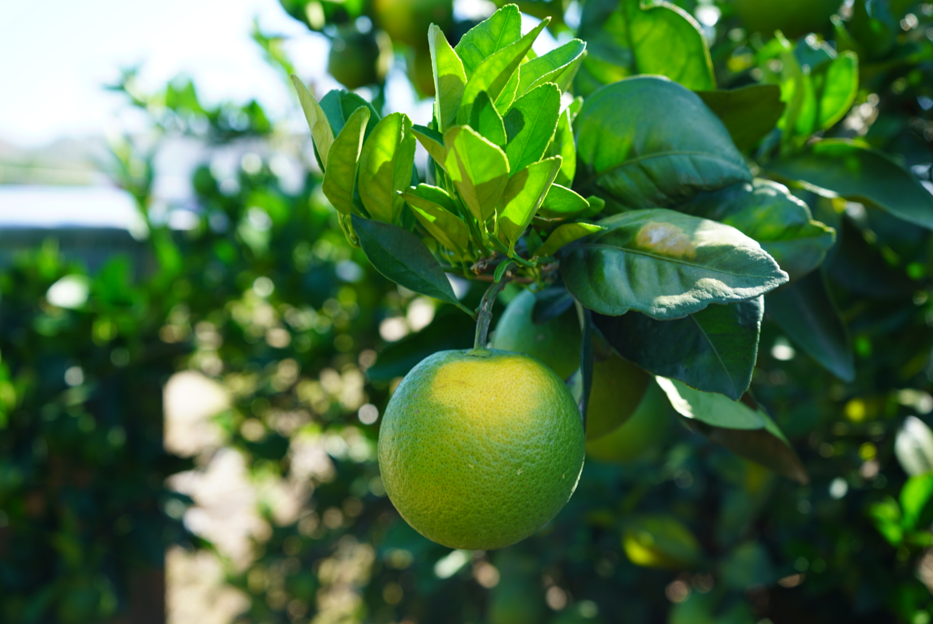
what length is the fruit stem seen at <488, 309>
0.034 m

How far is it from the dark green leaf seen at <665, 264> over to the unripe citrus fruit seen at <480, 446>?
0.089 m

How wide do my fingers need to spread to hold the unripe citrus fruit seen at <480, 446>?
0.071 m

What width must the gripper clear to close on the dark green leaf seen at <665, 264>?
0.037 m

